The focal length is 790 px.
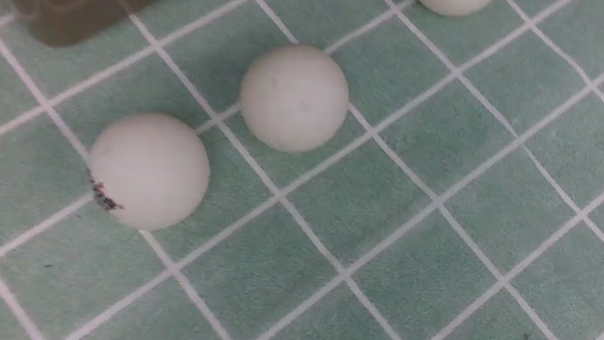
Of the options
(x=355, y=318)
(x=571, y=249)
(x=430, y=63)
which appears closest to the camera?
(x=355, y=318)

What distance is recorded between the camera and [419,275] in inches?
11.05

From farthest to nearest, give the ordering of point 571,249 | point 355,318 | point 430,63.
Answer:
point 430,63 → point 571,249 → point 355,318

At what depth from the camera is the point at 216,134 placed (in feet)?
0.954

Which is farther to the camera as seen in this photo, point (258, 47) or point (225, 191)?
point (258, 47)

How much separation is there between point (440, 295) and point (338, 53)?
0.338 feet

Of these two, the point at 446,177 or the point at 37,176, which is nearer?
the point at 37,176

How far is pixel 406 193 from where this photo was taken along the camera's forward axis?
0.293 meters

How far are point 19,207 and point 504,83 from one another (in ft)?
0.622

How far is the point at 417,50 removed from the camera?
0.321 meters

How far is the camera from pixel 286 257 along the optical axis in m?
0.275

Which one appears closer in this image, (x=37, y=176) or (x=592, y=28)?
(x=37, y=176)

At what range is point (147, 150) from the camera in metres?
0.245

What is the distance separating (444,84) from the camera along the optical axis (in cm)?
31.6

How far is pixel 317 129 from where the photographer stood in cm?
26.8

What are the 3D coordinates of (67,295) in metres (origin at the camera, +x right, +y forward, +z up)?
(-0.076, 0.259, -0.041)

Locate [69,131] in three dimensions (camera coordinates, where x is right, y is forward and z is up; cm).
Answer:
(-8.1, 28.2, 1.3)

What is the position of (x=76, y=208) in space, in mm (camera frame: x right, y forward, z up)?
(-76, 271, -13)

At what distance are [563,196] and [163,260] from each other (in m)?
0.154

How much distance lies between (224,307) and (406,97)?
110mm

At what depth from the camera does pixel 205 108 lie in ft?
0.967

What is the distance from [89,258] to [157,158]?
0.046m

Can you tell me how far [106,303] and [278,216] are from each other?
2.56 inches
